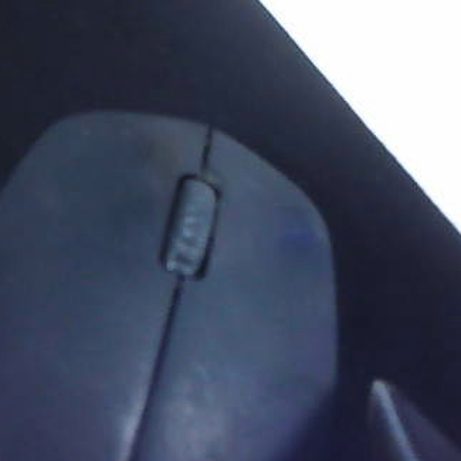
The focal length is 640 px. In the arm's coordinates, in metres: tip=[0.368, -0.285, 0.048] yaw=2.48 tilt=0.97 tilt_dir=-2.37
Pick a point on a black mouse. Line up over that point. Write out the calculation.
Black mouse: at (129, 319)
Where the gripper would land: (120, 394)
Error right in the image ≈ 0.000 m
Error up in the image ≈ 0.009 m
Image right, in the arm's axes = (cos(yaw), sin(yaw)) = (cos(2.48), sin(2.48)) = (-0.789, 0.614)
Image up, in the arm's axes = (-sin(yaw), cos(yaw)) = (-0.614, -0.789)
Move = error right × image right + error up × image up = 0.000 × (-0.789, 0.614) + 0.009 × (-0.614, -0.789) = (-0.006, -0.007) m
Goal = tip + move = (0.368, -0.285) + (-0.006, -0.007) = (0.362, -0.292) m
Distance to move = √((-0.006)² + (-0.007)²) = 0.009 m
Already lined up (within 0.02 m)? 0.009 < 0.02, so yes
